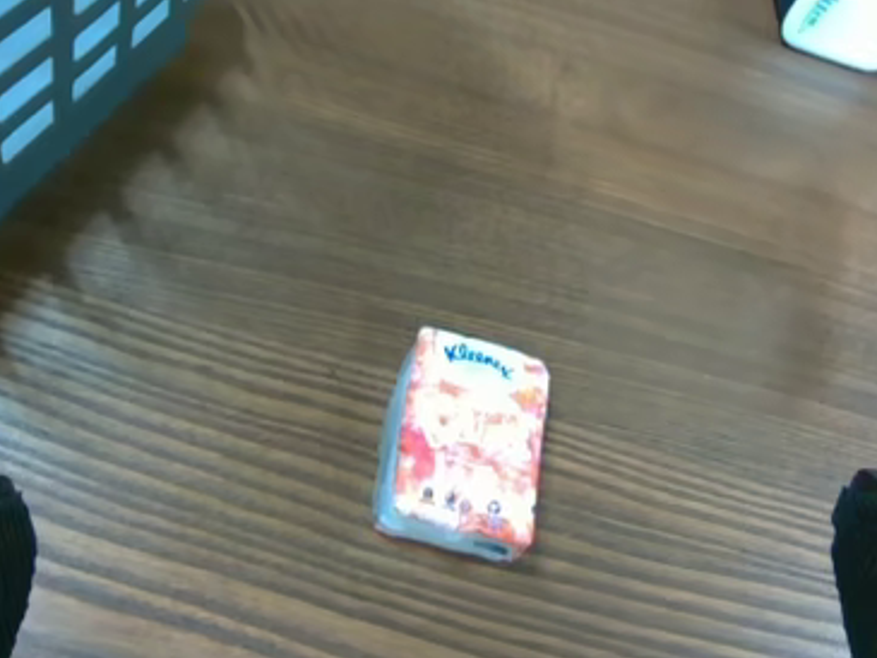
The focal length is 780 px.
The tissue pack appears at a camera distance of 27.4 cm.
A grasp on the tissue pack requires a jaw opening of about 5.6 cm.
